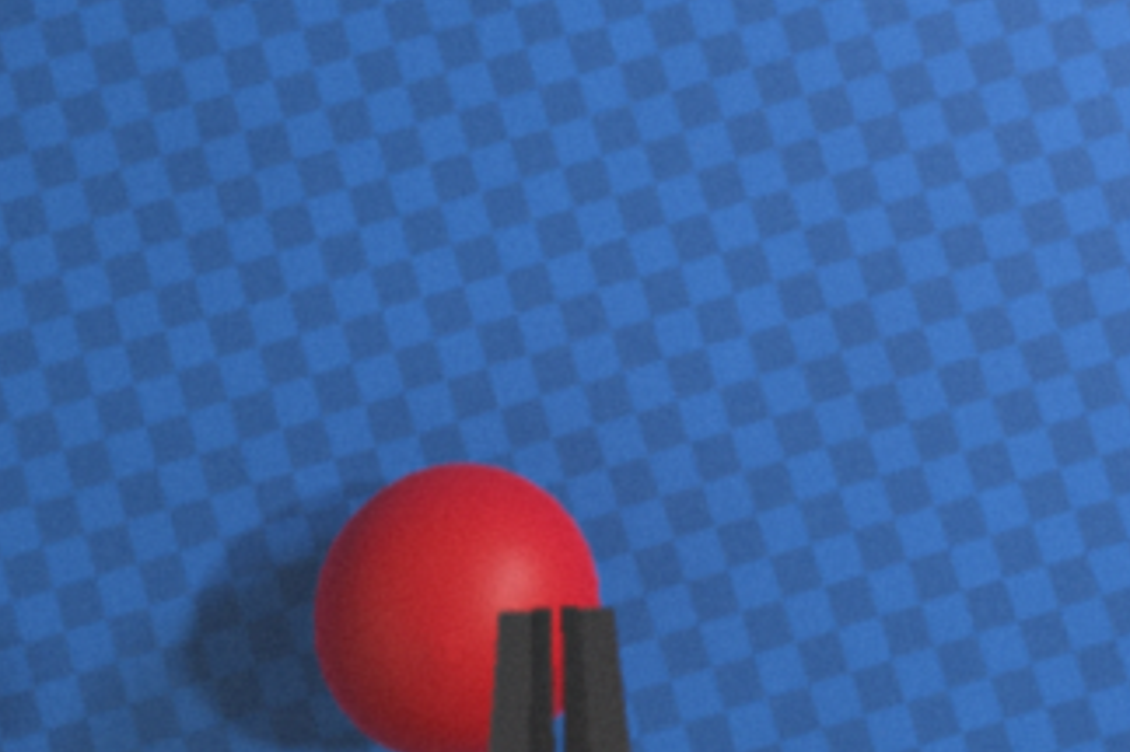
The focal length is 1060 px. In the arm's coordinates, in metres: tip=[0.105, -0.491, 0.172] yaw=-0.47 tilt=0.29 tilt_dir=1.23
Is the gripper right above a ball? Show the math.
Ball: at (442, 603)
Spot straight below the gripper: (574, 476)
Gap right in the picture ≈ -0.027 m
Gap up in the picture ≈ -0.016 m
Picture right, in the arm's axes = (cos(yaw), sin(yaw)) = (cos(-0.47), sin(-0.47)) = (0.892, -0.453)
Picture up, in the arm's axes = (-sin(yaw), cos(yaw)) = (0.453, 0.892)
Move = gap right · picture right + gap up · picture up = -0.027 · (0.892, -0.453) + (-0.016) · (0.453, 0.892) = (-0.031, -0.002) m
New position = tip + move = (0.105, -0.491) + (-0.031, -0.002) = (0.074, -0.493) m
Distance to move = √((-0.031)² + (-0.002)²) = 0.031 m
Lined up (within 0.02 m)? 0.031 ≥ 0.02, so no
